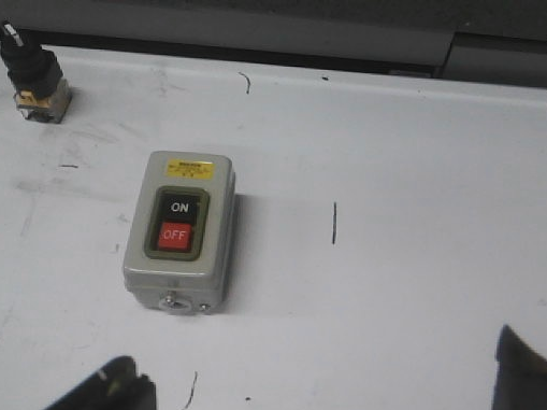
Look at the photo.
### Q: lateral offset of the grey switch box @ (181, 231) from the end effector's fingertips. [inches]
left by 3.3 inches

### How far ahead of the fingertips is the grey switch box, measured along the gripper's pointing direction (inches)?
8.1 inches

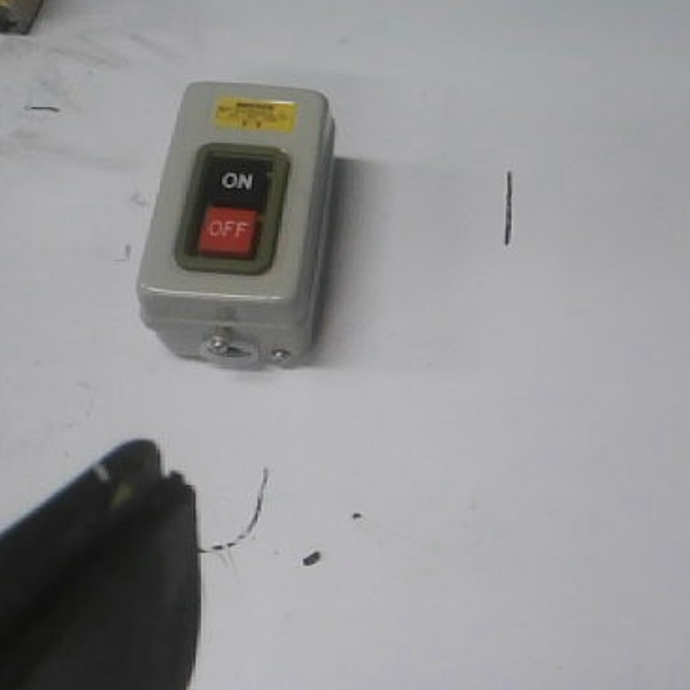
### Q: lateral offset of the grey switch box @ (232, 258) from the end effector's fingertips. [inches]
left by 3.3 inches

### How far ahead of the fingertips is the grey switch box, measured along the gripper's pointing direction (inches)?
7.7 inches

